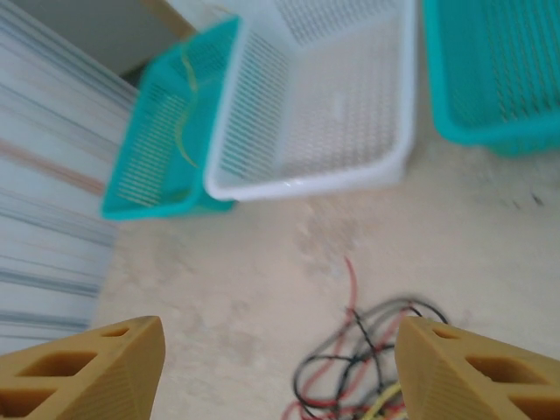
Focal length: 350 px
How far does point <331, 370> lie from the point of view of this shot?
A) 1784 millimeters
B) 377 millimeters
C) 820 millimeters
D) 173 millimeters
B
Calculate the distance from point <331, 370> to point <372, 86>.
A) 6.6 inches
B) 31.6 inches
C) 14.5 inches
C
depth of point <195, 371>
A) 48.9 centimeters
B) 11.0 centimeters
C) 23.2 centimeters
A
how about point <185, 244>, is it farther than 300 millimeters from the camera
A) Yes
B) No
A
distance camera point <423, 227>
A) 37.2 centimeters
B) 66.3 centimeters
A
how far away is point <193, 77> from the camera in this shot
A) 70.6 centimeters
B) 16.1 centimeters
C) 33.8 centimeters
A
